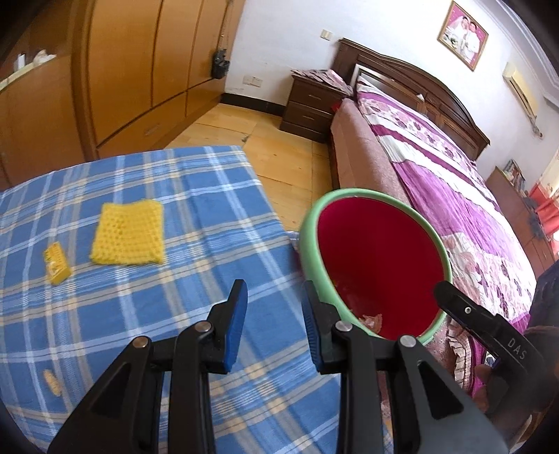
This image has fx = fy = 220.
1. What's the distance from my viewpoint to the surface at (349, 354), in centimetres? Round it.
It's about 6 centimetres away.
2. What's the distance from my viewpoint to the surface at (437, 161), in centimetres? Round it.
It's about 103 centimetres away.
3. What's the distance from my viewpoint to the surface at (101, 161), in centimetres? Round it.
It's about 25 centimetres away.
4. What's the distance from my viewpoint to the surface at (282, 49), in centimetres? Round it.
It's about 140 centimetres away.
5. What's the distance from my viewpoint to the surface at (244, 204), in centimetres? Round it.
It's about 27 centimetres away.
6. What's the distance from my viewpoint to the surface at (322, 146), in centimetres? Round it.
It's about 172 centimetres away.
